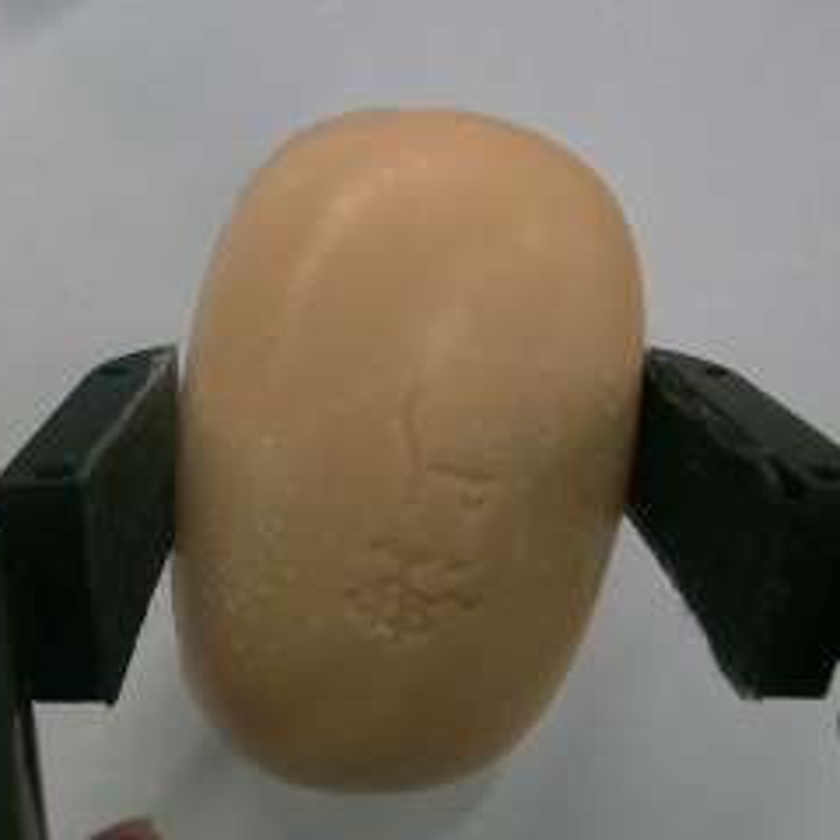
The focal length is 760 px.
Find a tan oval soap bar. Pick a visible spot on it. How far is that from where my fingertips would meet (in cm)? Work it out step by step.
Where the fingertips would meet: pixel (390, 387), depth ~ 10.8 cm
Tan oval soap bar: pixel (414, 358), depth ~ 8.2 cm
Forward = object depth - fingertip depth = 8.2 - 10.8 = -2.6 cm
Right of the fingertips ~ 0.1 cm
Down from the fingertips ~ -0.2 cm
Straight-line distance = sqrt(forward**2 + right**2 + down**2) = sqrt((-2.6)**2 + 0.1**2 + (-0.2)**2) = 2.6 cm
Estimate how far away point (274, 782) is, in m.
0.147
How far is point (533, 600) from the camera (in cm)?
9.0
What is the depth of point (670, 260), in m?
0.179
